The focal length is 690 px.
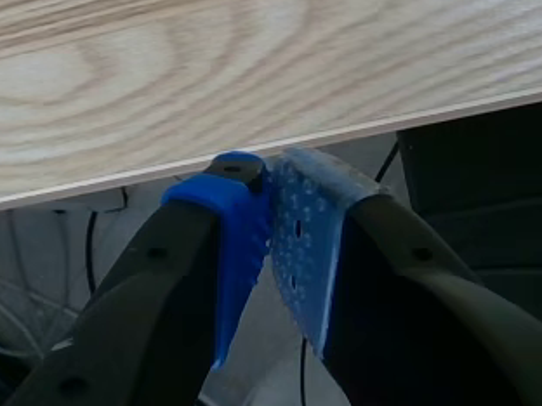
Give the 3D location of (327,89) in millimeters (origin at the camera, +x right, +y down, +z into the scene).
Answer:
(12, -25, 152)

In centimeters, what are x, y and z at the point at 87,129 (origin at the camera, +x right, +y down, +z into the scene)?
(-4.4, -1.8, 15.9)

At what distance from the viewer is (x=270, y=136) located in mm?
154

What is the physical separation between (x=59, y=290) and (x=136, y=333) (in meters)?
0.94

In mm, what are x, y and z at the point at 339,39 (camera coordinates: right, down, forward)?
(15, -37, 152)

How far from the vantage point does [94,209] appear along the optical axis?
91.6 cm

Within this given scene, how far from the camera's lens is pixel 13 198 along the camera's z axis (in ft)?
0.53

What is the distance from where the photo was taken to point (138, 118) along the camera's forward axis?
0.16 m

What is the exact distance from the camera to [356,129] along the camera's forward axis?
15.2cm

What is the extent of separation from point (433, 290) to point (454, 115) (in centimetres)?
7.7

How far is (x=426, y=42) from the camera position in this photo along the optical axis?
0.491ft

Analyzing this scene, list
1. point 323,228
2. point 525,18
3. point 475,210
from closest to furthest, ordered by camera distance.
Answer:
point 323,228 < point 525,18 < point 475,210

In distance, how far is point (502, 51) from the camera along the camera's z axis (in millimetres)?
148

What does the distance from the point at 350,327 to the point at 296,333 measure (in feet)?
2.68

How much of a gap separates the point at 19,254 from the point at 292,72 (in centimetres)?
90.0

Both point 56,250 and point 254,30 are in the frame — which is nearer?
point 254,30

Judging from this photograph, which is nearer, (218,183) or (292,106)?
(218,183)

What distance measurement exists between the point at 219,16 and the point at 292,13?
17 mm

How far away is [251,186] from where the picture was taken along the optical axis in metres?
0.11

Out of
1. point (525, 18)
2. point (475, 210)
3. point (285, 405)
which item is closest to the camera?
point (525, 18)

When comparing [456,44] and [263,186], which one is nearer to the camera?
[263,186]

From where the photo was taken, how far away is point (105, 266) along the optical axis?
95.2 cm

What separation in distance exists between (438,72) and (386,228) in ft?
0.21
